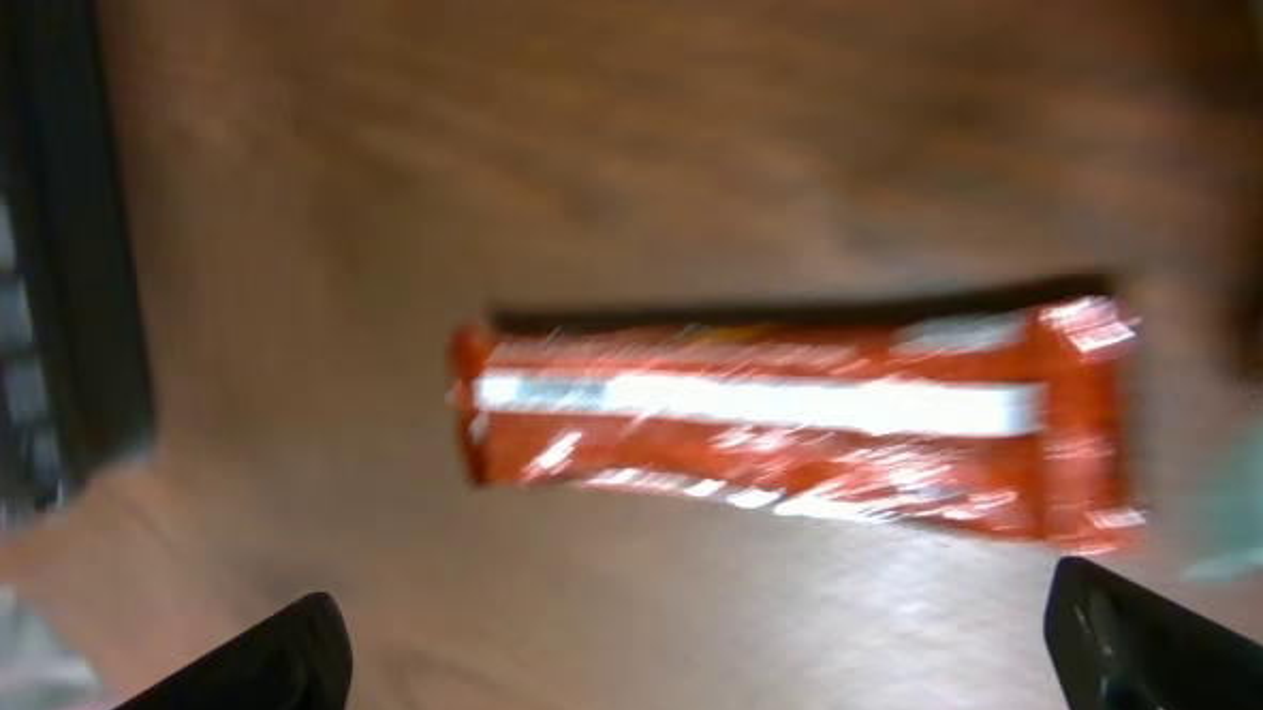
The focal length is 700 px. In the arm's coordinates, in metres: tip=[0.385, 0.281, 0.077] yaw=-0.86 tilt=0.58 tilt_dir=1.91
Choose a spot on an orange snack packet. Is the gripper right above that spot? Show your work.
Orange snack packet: pixel (937, 420)
Spot straight below the gripper: (851, 474)
Gap right in the picture ≈ 0.017 m
Gap up in the picture ≈ 0.015 m
Picture right, in the arm's axes = (cos(yaw), sin(yaw)) = (cos(-0.86), sin(-0.86)) = (0.652, -0.758)
Picture up, in the arm's axes = (-sin(yaw), cos(yaw)) = (0.758, 0.652)
Move = gap right · picture right + gap up · picture up = 0.017 · (0.652, -0.758) + 0.015 · (0.758, 0.652) = (0.022, -0.003) m
New position = tip + move = (0.385, 0.281) + (0.022, -0.003) = (0.407, 0.278) m
Length of the move = √(0.022² + (-0.003)²) = 0.022 m
Lined up (within 0.02 m)? 0.022 ≥ 0.02, so no
